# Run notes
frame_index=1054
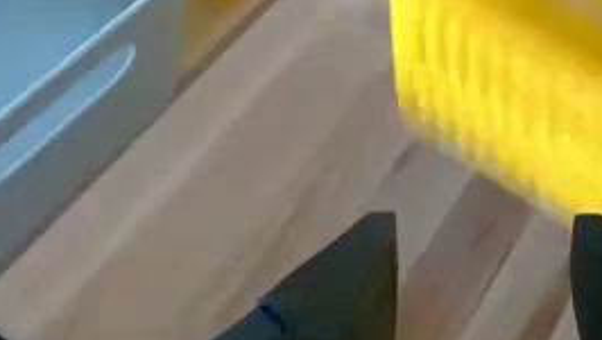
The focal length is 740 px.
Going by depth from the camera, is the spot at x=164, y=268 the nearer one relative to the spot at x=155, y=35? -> no
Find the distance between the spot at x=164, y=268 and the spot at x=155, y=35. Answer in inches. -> 8.1
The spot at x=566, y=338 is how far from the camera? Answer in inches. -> 16.1
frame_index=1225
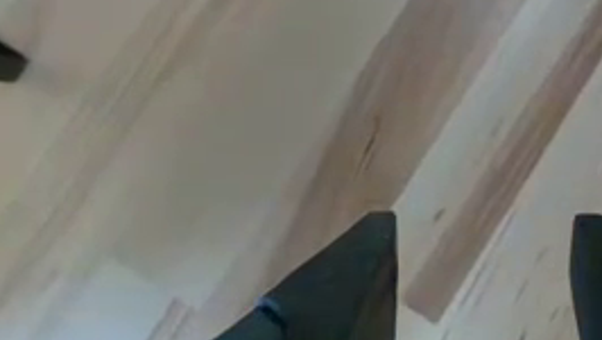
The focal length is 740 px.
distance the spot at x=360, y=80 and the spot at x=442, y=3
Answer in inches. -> 2.0
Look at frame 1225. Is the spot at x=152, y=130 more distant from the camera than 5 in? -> yes
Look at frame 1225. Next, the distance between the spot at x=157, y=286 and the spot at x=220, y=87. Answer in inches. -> 3.4
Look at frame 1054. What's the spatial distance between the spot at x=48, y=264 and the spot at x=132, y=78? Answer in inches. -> 7.7
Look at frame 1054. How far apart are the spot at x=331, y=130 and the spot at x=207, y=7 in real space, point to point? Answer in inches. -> 6.5
